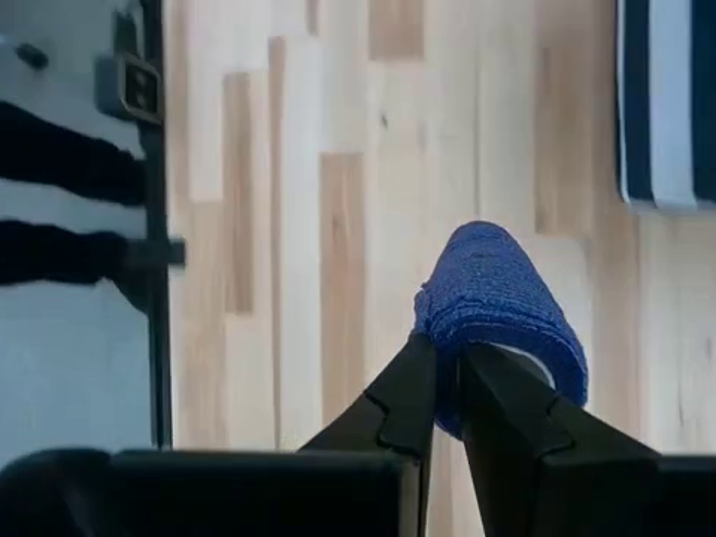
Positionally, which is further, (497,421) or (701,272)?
(701,272)

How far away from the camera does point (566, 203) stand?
1.217 ft

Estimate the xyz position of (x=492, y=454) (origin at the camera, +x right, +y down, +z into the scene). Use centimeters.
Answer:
(2.1, 2.9, 7.5)

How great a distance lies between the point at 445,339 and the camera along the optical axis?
3.88 inches

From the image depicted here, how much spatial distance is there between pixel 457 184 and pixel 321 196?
0.11m

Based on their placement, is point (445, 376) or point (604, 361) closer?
point (445, 376)

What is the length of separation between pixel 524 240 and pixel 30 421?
4.726 ft

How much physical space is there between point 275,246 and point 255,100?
0.13m

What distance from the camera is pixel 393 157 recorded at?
15.78 inches

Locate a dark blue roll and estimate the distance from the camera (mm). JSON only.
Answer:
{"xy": [448, 358], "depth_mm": 99}

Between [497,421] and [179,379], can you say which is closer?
[497,421]

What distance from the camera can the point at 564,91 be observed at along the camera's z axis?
37.0 centimetres

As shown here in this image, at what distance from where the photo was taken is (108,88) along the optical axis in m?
0.40

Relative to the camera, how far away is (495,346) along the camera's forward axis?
0.10 m

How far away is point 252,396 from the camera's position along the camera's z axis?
43.0cm

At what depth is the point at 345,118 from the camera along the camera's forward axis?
1.341 feet

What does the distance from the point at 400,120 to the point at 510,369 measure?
0.35 m

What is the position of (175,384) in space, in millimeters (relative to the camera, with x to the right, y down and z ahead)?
(-162, 103, 446)
